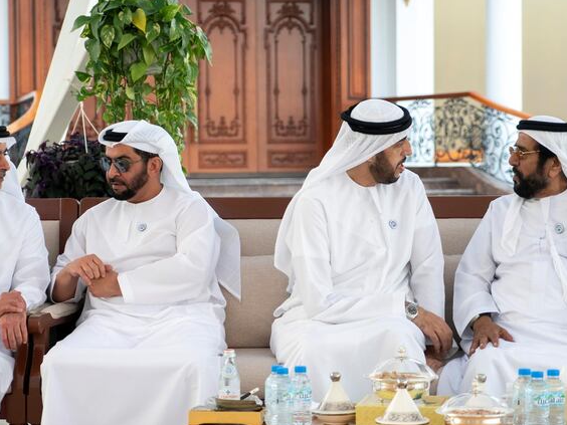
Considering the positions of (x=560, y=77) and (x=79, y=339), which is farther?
(x=560, y=77)

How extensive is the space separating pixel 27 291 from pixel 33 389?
416 millimetres

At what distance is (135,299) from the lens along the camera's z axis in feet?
14.4

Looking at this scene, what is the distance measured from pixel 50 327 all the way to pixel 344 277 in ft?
3.77

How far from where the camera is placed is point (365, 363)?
4.13 metres

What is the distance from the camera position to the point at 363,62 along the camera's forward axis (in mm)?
12148

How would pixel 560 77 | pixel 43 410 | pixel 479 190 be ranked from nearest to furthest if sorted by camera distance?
pixel 43 410, pixel 479 190, pixel 560 77

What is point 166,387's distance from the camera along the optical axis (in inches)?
156

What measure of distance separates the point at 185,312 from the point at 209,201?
67cm

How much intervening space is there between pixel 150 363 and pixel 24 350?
1.56 feet

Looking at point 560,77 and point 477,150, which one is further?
point 560,77

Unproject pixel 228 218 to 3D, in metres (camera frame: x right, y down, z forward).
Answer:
(-0.24, 0.03, 4.86)

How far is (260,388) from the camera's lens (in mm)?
4120

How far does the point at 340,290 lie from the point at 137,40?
1.93 meters

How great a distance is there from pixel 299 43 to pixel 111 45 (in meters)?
6.93

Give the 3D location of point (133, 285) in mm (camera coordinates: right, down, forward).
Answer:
(-589, 288, 4397)

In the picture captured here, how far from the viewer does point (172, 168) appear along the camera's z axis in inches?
179

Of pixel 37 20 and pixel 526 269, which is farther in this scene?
pixel 37 20

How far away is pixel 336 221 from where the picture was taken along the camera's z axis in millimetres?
4464

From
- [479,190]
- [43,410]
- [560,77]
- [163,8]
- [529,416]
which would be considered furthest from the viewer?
[560,77]

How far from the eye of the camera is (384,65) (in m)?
12.3

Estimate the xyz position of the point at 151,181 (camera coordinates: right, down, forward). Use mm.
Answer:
(-540, -127, 4577)

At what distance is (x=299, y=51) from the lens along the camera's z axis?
1239 centimetres
